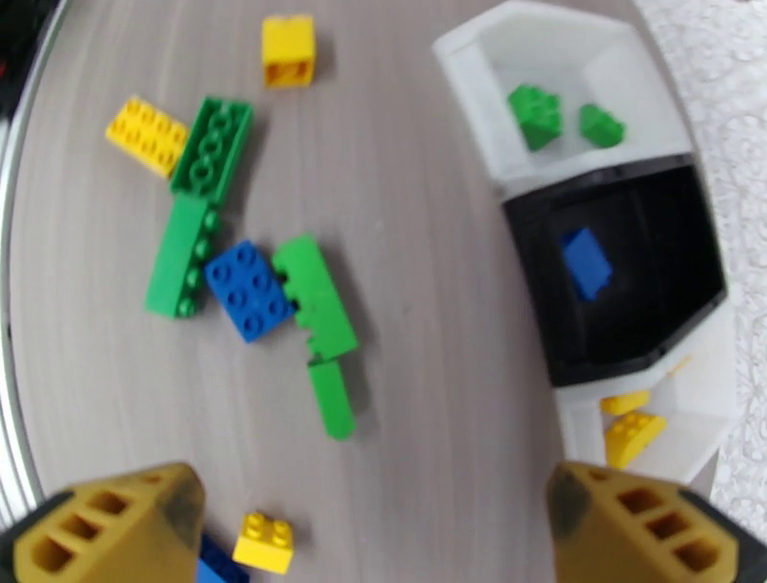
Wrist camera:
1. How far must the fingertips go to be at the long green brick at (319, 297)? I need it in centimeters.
around 12.7 cm
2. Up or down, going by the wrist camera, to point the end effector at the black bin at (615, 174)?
up
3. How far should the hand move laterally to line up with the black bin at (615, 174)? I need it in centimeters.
right by 13.5 cm
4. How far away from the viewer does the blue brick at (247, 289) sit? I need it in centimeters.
around 20.5 cm
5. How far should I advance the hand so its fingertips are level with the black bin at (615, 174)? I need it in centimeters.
around 14.9 cm
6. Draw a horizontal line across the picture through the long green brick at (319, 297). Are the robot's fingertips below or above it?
below
